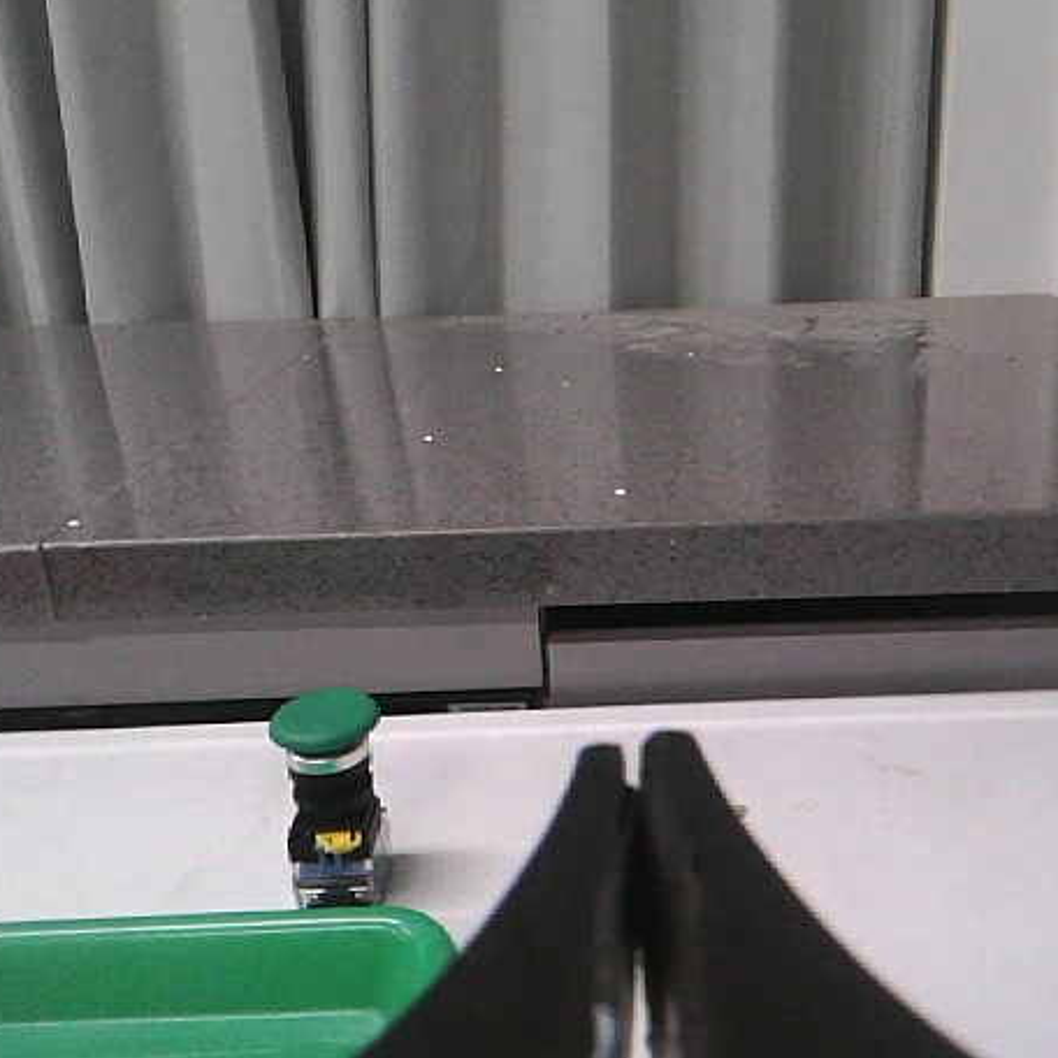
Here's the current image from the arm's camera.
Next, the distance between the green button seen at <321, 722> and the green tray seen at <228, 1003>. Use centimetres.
I get 9.4cm.

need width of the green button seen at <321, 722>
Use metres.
Probably around 0.039m.

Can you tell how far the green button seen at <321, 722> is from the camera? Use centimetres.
Estimated at 40.8cm.

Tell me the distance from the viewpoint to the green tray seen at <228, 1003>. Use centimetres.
The depth is 38.0cm.

